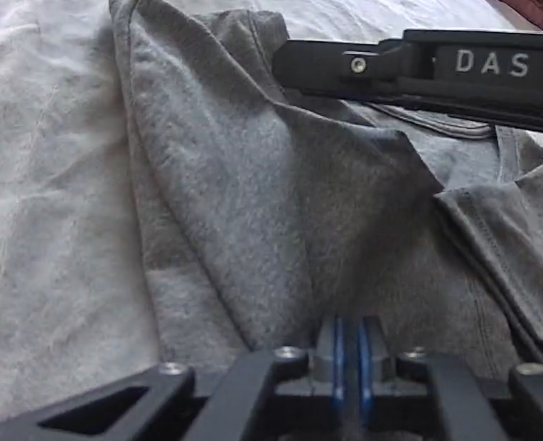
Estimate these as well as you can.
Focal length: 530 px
point (439, 161) camera depth: 28 cm
point (107, 397) camera range: 8 cm
true distance point (390, 193) to point (40, 201): 13 cm
real distance point (107, 397) to point (119, 160): 10 cm
point (390, 193) distance from viewpoint: 20 cm
point (40, 201) vs point (107, 131) closest: point (40, 201)
